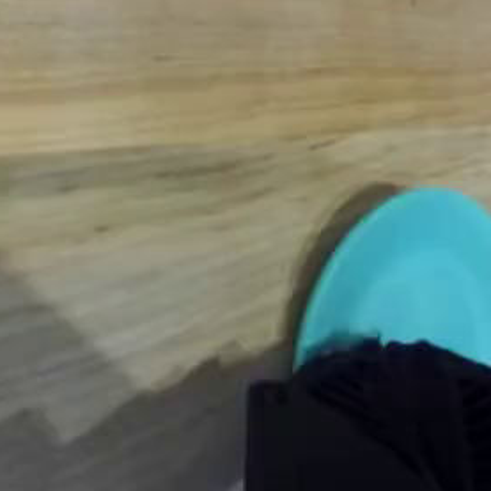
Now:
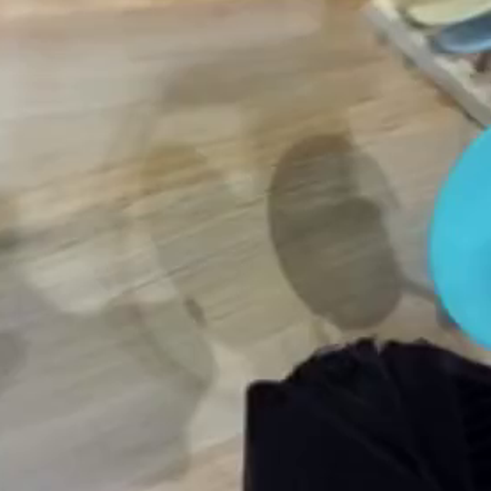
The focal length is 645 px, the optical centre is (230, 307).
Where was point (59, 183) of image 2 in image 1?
[266, 77]
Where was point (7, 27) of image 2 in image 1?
out of view
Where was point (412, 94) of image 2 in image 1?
out of view
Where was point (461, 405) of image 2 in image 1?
on the gripper
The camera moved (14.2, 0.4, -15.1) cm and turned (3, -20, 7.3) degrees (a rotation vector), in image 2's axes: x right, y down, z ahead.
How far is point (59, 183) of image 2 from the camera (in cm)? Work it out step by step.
Match in image 1: (266, 77)
Lens distortion: small
Corrected for the turn = (266, 77) rotated by (-3, 20, -7.3) degrees = (472, 81)
Disparity in x = 472 − 59 = 413 px
Pixels from centre = 472 − 230 = 242 px
Depth = (focal length × move right − pixels from centre × move ahead) / disparity = (645 × 14.2 − 242 × (-15.1)) / 413 = (9159 − (-3654.2)) / 413 = 12813.2 / 413 = 31.0 cm
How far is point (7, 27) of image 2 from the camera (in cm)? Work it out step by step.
Match in image 1: out of view, so can't triangulate
Depth by eye ≈ 29.8 cm
